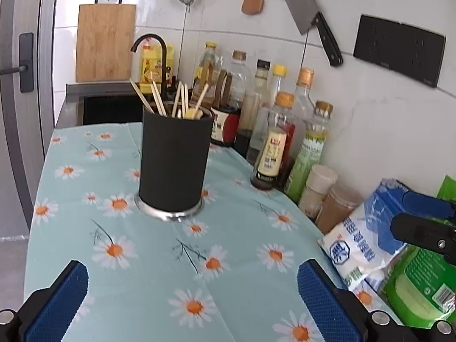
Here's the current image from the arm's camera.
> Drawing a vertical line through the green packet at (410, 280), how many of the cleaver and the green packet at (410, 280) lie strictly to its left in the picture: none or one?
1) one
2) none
1
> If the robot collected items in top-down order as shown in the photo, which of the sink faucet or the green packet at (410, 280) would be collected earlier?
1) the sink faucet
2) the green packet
1
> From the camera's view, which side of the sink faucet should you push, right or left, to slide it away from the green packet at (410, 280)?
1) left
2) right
2
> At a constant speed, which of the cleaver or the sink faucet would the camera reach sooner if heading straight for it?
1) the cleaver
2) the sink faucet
1
